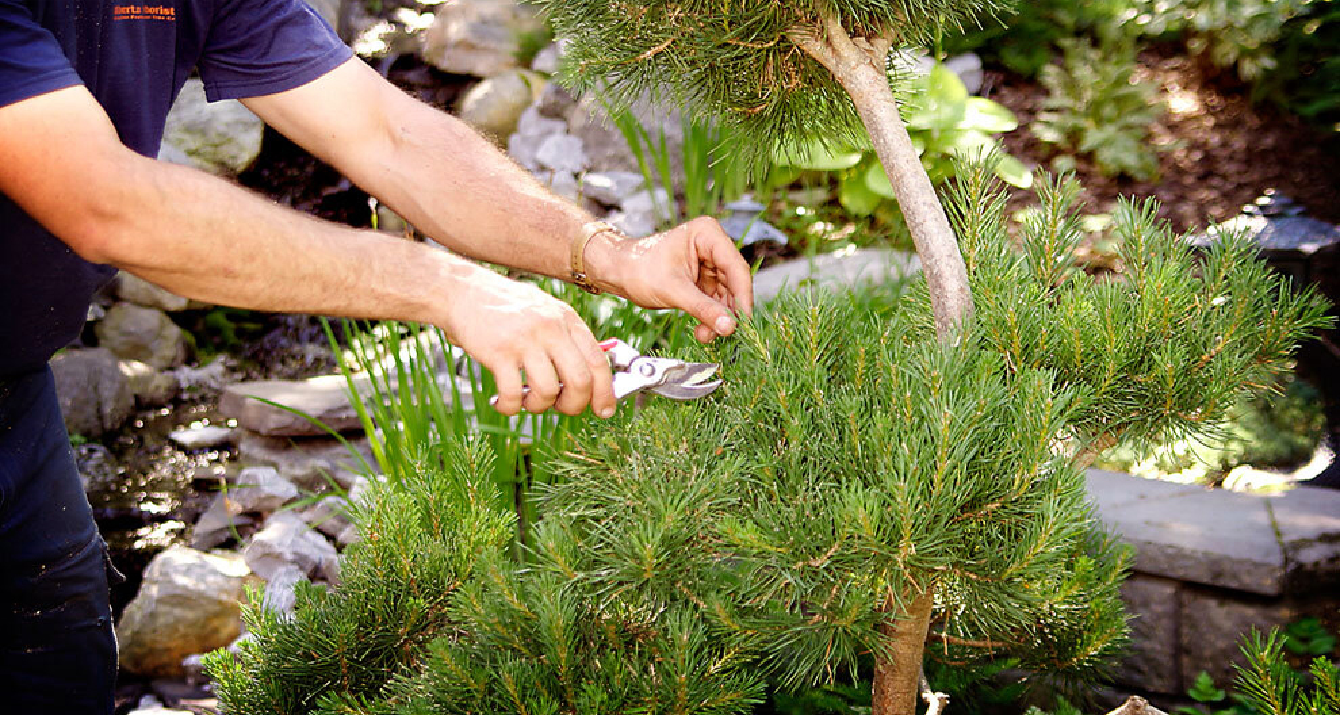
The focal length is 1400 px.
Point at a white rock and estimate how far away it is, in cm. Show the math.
Location: (182, 611)
Endpoints: (123, 669), (237, 555)
Size in pixels = √((237 - 123)² + (669 - 555)²) = 161 px
True size ≈ 24.1 cm
Depth = focal length × true size / size in pixels = 1400 × 24.1 / 161 = 209.6 cm
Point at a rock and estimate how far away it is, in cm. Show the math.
Location: (835, 271)
Endpoints: (754, 282), (919, 260)
Size in pixels = √((919 - 754)² + (282 - 260)²) = 166 px
True size ≈ 29.0 cm
Depth = focal length × true size / size in pixels = 1400 × 29.0 / 166 = 244.6 cm
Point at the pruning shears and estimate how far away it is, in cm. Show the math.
Location: (654, 375)
Endpoints: (489, 400), (722, 381)
Size in pixels = √((722 - 489)² + (400 - 381)²) = 234 px
True size ≈ 19.3 cm
Depth = focal length × true size / size in pixels = 1400 × 19.3 / 234 = 115.5 cm
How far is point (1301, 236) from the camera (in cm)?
223.5
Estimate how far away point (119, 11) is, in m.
1.370
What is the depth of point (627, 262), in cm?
129.3
